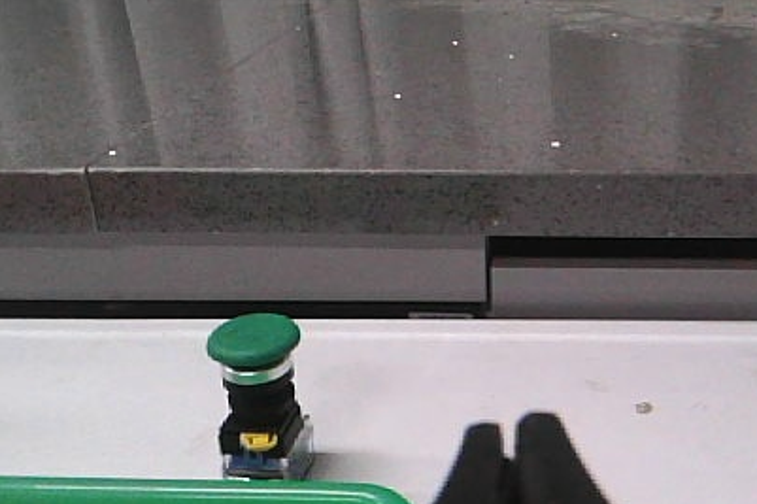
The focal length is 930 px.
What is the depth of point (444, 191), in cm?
52.0
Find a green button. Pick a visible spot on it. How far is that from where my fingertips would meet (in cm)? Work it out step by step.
Where the fingertips would meet: pixel (528, 489), depth ≈ 11.7 cm
Green button: pixel (255, 340), depth ≈ 38.9 cm
Forward = object depth - fingertip depth = 38.9 - 11.7 = 27.2 cm
Right of the fingertips ≈ -10.7 cm
Down from the fingertips ≈ 1.2 cm
Total distance = √(forward² + right² + down²) = √(27.2² + (-10.7)² + 1.2²) = 29.3 cm
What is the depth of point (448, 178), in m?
0.52
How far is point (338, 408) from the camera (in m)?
0.48
